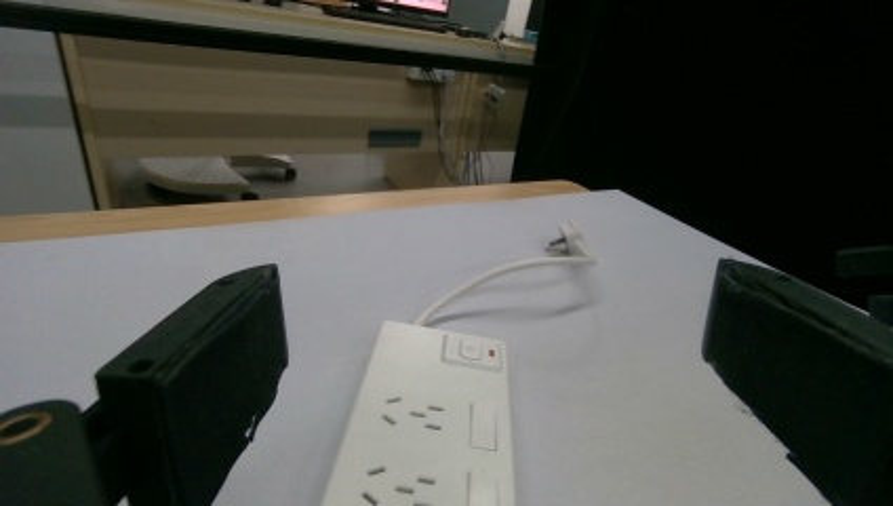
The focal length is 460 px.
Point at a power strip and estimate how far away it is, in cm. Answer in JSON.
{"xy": [426, 443], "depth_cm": 22.9}
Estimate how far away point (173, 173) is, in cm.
163.1
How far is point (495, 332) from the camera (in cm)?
35.9
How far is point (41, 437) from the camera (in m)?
0.053
